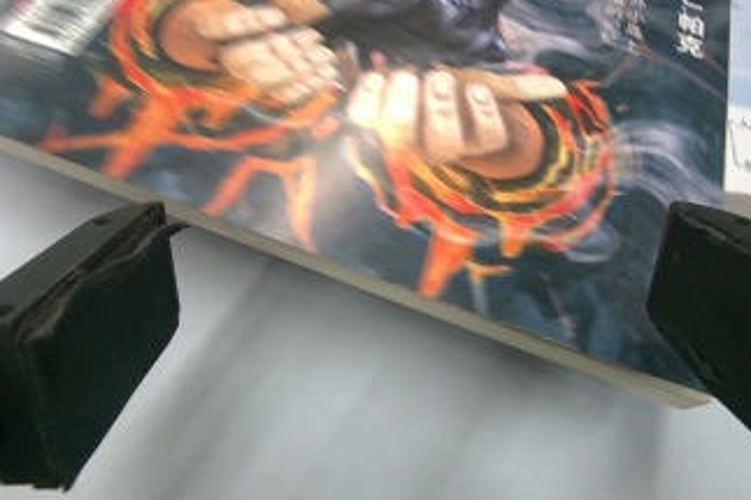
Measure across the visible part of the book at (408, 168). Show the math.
Physical size: about 16.6 cm
Edges: (22, 156), (721, 178)
Size in pixels = sqrt((721 - 22)^2 + (178 - 156)^2) = 699 px
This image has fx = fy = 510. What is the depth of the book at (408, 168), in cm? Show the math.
Distance from the camera = focal length * physical size / size in pixels = 510 * 16.6 / 699 = 12.1 cm
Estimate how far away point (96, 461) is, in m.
0.105
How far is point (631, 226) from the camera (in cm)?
10.4
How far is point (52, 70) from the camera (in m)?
0.104
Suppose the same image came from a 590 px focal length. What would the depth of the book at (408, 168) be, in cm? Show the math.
Distance from the camera = focal length * physical size / size in pixels = 590 * 16.6 / 699 = 14.0 cm
